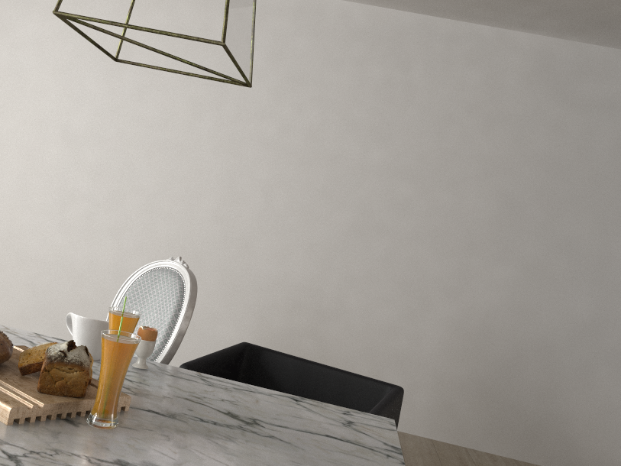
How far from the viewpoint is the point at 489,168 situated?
390 centimetres

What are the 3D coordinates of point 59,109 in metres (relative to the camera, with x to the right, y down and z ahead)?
(-1.53, -0.75, 4.06)

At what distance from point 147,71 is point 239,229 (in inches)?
43.6

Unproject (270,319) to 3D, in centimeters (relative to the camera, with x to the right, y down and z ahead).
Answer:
(-23, 51, 396)

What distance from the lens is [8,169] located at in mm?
4079

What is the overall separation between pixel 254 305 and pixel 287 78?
53.2 inches

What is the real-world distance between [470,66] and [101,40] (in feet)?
7.20

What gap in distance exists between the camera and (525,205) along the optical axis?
388 cm

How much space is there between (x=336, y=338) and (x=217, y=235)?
923mm

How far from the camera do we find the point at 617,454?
383cm

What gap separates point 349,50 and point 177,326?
2450 mm

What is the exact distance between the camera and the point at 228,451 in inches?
47.1

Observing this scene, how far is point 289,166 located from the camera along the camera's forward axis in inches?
156

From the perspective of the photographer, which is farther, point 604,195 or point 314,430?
point 604,195

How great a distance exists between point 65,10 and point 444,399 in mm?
3229

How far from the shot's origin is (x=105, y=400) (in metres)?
1.16

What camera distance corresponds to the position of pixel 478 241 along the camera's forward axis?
3897 mm

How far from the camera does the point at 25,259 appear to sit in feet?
13.3

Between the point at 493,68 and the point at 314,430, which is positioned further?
the point at 493,68

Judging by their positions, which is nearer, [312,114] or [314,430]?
[314,430]

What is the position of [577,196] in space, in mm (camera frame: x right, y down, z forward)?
(1493, -204, 3865)

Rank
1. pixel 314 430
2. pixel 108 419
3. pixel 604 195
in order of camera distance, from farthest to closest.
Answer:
pixel 604 195 → pixel 314 430 → pixel 108 419

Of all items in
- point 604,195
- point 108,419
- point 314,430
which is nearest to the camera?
point 108,419
